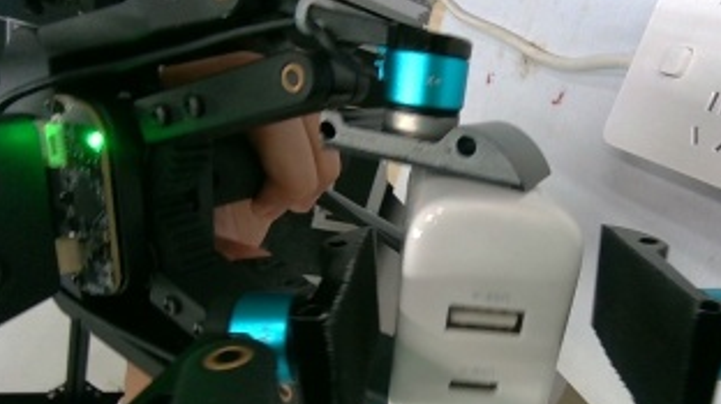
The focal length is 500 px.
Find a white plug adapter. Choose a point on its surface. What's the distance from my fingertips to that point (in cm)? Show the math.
Where the fingertips would meet: at (478, 296), depth ≈ 11.2 cm
White plug adapter: at (491, 255), depth ≈ 6.4 cm
Forward = object depth − fingertip depth = 6.4 − 11.2 = -4.8 cm
Right of the fingertips ≈ -0.2 cm
Down from the fingertips ≈ -0.8 cm
Straight-line distance = √(forward² + right² + down²) = √((-4.8)² + (-0.2)² + (-0.8)²) = 4.9 cm
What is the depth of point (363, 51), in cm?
8.6
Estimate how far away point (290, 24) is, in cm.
8.5
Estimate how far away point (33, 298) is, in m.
0.097
